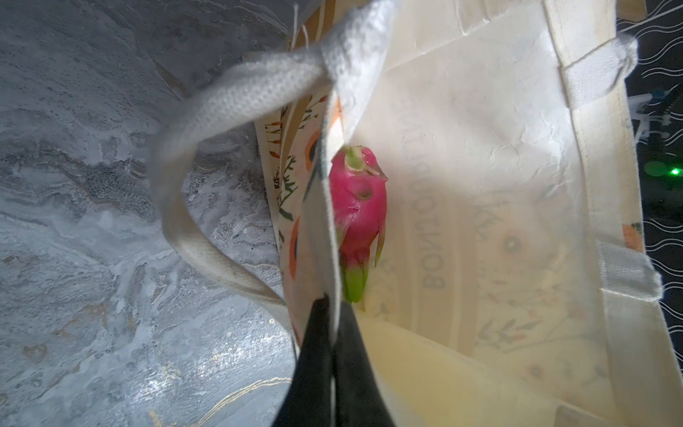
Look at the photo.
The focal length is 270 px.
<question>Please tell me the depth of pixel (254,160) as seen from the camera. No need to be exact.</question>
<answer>32cm</answer>
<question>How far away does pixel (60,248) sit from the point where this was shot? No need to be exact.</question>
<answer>24cm</answer>
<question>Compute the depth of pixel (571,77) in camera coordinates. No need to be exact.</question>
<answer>18cm</answer>
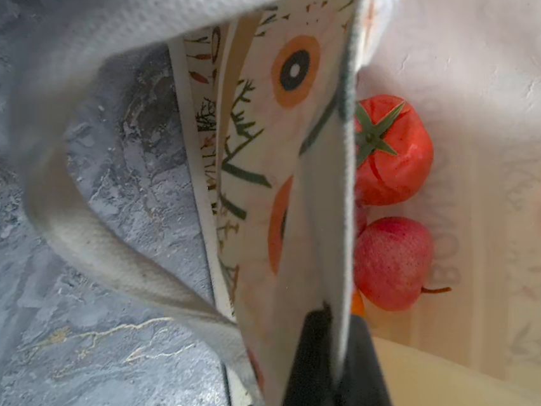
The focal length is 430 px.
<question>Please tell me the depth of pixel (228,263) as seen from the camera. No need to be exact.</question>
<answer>16cm</answer>
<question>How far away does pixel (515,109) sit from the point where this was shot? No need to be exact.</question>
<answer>26cm</answer>
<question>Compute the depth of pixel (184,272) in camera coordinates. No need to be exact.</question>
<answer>33cm</answer>
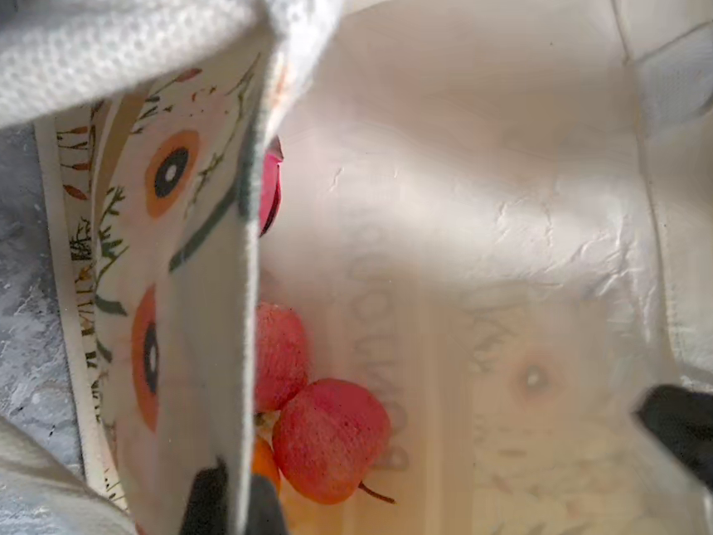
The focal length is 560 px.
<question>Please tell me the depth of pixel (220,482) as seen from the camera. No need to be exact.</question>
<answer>9cm</answer>
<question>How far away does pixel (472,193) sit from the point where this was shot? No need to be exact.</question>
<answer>31cm</answer>
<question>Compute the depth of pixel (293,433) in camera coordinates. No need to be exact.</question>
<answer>29cm</answer>
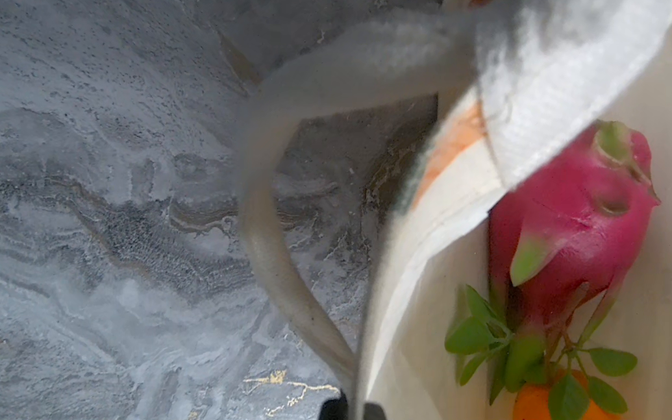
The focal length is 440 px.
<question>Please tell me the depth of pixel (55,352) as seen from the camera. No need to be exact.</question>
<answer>24cm</answer>
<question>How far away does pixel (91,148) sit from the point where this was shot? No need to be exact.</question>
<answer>25cm</answer>
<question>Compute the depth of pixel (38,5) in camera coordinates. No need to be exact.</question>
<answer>25cm</answer>
